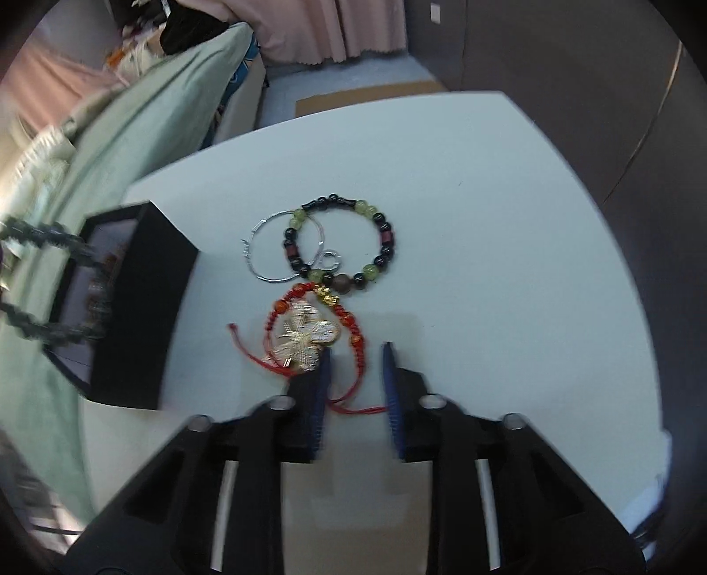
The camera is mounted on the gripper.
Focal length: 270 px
1. Point to a gold flower charm. Not visible? Then just say "not visible".
x=305, y=340
